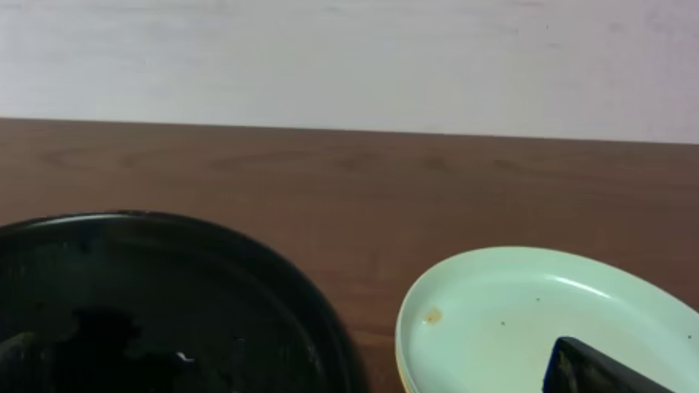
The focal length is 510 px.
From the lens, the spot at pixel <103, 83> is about 58.2cm away.
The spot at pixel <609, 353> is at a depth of 31.9cm.
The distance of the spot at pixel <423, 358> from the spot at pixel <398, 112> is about 37.0cm.
